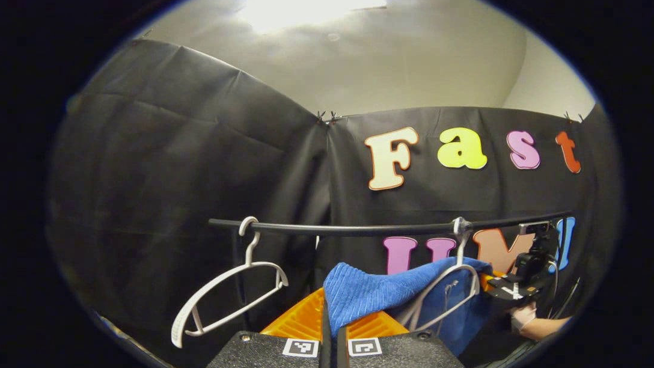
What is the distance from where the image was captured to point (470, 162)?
687 mm

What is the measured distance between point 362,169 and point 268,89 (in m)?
0.676

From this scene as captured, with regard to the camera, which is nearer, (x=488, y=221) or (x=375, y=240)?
(x=488, y=221)

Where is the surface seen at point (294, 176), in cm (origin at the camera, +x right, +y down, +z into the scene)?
(-15.0, -4.1, 88.6)

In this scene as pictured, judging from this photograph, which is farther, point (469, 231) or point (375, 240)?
point (375, 240)

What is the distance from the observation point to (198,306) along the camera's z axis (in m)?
0.366

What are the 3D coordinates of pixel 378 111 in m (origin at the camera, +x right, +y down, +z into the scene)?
(0.321, -0.523, 1.104)

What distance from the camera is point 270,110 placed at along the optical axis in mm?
789

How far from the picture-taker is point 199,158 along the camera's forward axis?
47.0cm

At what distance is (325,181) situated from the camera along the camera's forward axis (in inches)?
43.08

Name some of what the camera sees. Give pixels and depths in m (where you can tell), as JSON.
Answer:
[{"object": "black rail", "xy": [371, 230], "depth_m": 0.267}, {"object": "white hanger", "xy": [451, 279]}, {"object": "blue cloth", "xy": [371, 292]}]

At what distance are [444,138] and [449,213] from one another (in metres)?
0.427

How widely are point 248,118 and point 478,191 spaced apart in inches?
39.26

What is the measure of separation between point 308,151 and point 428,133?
0.652 metres

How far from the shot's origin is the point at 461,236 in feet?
0.822

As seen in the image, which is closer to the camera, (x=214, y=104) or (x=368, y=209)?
(x=214, y=104)

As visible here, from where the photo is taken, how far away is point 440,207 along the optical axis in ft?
2.318

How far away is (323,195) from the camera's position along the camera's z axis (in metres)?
1.030
